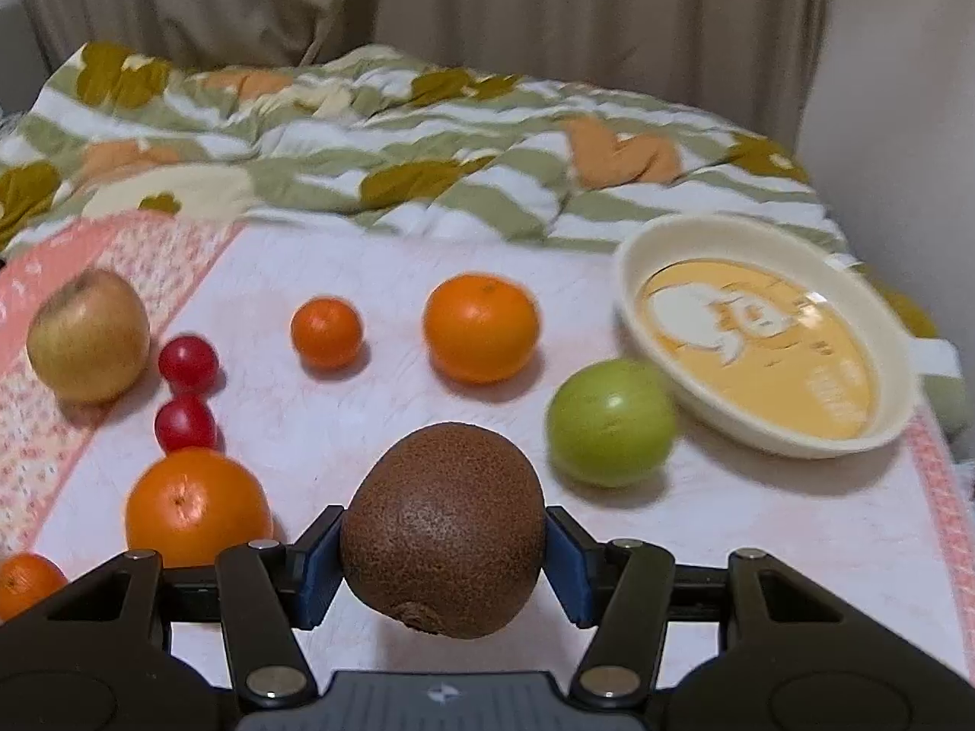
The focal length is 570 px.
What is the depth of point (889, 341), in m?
0.273
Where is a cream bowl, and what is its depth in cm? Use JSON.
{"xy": [889, 339], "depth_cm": 27.3}
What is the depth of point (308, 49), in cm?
120.5
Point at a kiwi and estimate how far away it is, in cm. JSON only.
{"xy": [444, 528], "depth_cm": 11.5}
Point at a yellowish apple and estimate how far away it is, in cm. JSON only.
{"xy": [90, 335], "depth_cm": 23.7}
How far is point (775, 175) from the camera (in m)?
0.863
